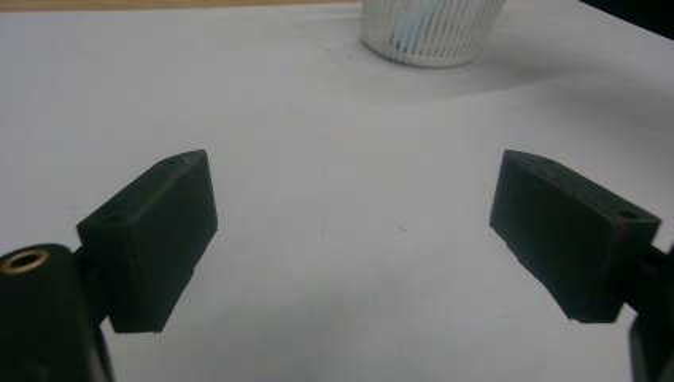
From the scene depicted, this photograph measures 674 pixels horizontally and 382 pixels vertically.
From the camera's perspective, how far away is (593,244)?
69mm

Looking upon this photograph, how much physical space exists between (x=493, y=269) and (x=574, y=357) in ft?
0.155

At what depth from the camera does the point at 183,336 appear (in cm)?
13.1

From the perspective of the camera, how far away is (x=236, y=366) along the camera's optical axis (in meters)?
0.126

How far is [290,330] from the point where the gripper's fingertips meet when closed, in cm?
7.2

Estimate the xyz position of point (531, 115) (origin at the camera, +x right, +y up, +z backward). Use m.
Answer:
(0.165, 0.065, -0.292)

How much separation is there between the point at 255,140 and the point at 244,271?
9.4 cm

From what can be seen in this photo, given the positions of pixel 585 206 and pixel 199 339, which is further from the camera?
pixel 199 339

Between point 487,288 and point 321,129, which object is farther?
point 321,129

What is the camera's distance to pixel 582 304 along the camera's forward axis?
0.071 metres

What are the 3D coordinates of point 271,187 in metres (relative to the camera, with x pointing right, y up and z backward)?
(-0.037, 0.002, -0.192)

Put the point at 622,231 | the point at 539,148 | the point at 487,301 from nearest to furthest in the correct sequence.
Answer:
the point at 622,231 → the point at 487,301 → the point at 539,148

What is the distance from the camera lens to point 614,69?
1.307ft

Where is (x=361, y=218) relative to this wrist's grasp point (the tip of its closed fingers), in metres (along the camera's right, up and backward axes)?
(0.008, -0.019, -0.077)

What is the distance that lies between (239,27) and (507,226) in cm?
32.9

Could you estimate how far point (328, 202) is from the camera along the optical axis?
7.47 inches

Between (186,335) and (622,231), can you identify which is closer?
(622,231)

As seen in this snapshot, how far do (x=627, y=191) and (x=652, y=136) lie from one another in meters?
0.109

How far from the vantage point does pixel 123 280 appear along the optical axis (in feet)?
0.218

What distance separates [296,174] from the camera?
0.202m

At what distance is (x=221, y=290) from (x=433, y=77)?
0.264m

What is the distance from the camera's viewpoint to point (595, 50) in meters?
0.437

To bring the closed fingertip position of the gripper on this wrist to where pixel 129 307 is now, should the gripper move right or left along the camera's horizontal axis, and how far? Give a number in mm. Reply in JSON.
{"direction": "left", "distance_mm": 46}

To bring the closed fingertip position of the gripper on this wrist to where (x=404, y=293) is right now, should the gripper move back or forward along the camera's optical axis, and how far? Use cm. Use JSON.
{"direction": "forward", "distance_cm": 4.9}

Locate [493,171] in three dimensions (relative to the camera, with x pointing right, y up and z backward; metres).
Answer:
(0.104, 0.014, -0.230)

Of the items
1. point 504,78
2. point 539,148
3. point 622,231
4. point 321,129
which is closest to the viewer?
point 622,231

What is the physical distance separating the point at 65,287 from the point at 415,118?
0.242 metres
